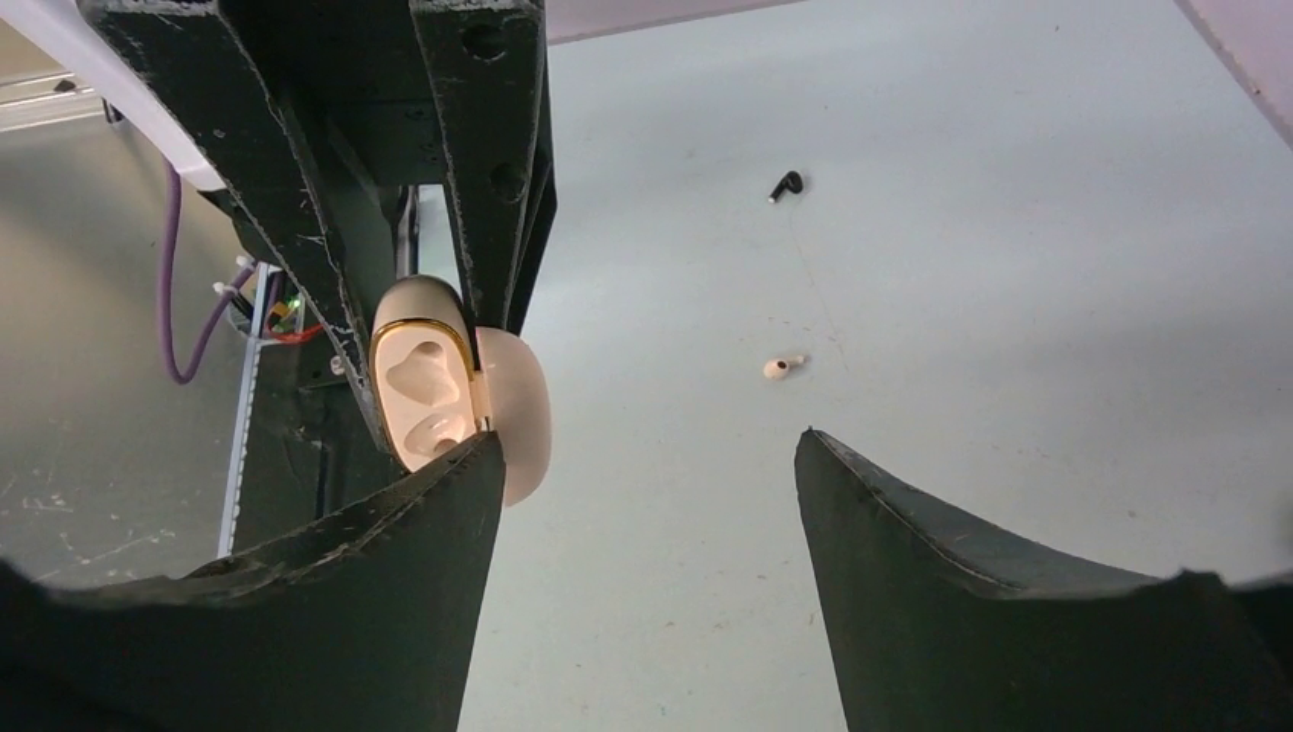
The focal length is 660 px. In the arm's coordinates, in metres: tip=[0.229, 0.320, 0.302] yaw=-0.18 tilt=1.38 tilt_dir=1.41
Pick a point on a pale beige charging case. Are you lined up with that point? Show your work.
Pale beige charging case: pixel (445, 400)
Where the gripper would land, going straight down: (679, 616)
Offset right in the image: about -0.050 m
Offset up in the image: about 0.013 m
Image right, in the arm's axes = (cos(yaw), sin(yaw)) = (cos(-0.18), sin(-0.18)) = (0.984, -0.179)
Image up, in the arm's axes = (-sin(yaw), cos(yaw)) = (0.179, 0.984)
Move = offset right * image right + offset up * image up = -0.050 * (0.984, -0.179) + 0.013 * (0.179, 0.984) = (-0.047, 0.022) m
Goal = tip + move = (0.229, 0.320) + (-0.047, 0.022) = (0.182, 0.342) m
Length of the move = sqrt((-0.047)^2 + 0.022^2) = 0.052 m
Lined up (within 0.02 m)? 0.052 >= 0.02, so no
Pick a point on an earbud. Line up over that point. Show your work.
Earbud: pixel (778, 366)
Where the gripper would land, going straight down: (679, 616)
Offset right in the image: about 0.072 m
Offset up in the image: about 0.164 m
Image right, in the arm's axes = (cos(yaw), sin(yaw)) = (cos(-0.18), sin(-0.18)) = (0.984, -0.179)
Image up, in the arm's axes = (-sin(yaw), cos(yaw)) = (0.179, 0.984)
Move = offset right * image right + offset up * image up = 0.072 * (0.984, -0.179) + 0.164 * (0.179, 0.984) = (0.100, 0.148) m
Goal = tip + move = (0.229, 0.320) + (0.100, 0.148) = (0.329, 0.468) m
Length of the move = sqrt(0.100^2 + 0.148^2) = 0.179 m
Lined up before moving (within 0.02 m)? 0.179 >= 0.02, so no
